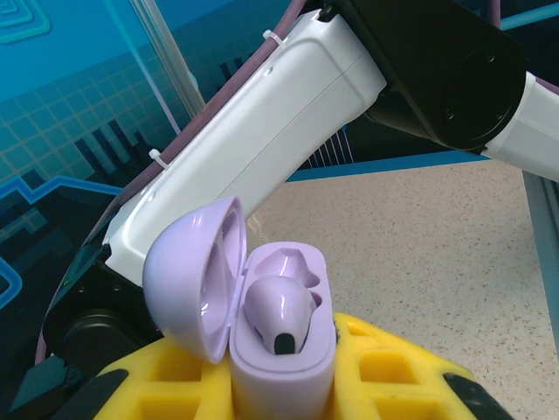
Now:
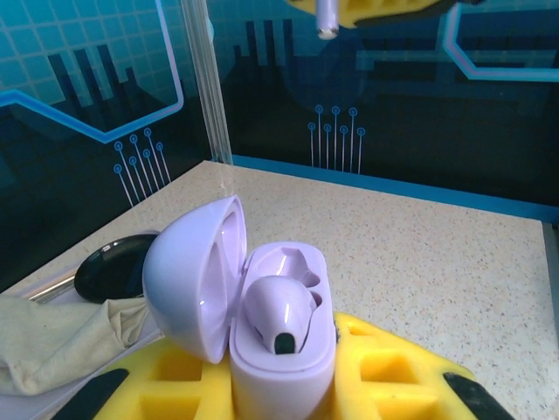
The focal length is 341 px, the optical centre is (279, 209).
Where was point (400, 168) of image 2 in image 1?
[386, 147]
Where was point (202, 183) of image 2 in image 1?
hidden
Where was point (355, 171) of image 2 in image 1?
[349, 161]
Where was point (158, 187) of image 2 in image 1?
hidden
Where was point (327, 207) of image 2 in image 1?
[329, 199]
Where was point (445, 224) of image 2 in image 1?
[433, 183]
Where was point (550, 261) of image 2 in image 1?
[531, 188]
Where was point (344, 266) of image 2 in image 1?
[350, 242]
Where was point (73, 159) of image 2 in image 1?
hidden
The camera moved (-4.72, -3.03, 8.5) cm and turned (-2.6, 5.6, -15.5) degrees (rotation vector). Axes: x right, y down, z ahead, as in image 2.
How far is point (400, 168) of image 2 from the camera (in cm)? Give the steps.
Match in image 1: (386, 147)
Lens distortion: small
Without the rotation = (386, 147) rotated by (2.6, -5.6, 15.5) degrees = (366, 159)
Parallax in x = 366 - 400 = -34 px
Pixels from centre = 366 - 279 = 87 px
Depth = (focal length * move right - pixels from centre * move ahead) / parallax = (341 * (-4.72) - 87 * 8.5) / (-34) = (-1609.52 - 739.5) / (-34) = -2349.02 / (-34) = 69.1 cm
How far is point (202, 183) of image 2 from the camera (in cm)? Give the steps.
Match in image 1: hidden, so can't triangulate
Estimated depth: about 75.2 cm
